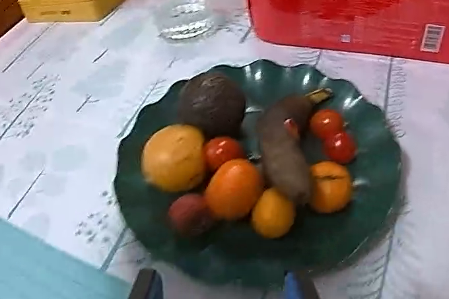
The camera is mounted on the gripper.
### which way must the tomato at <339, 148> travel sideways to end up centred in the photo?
left

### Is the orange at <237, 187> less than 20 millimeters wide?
no

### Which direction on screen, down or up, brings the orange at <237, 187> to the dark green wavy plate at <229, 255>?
down

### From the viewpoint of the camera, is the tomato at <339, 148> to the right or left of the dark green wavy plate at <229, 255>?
right

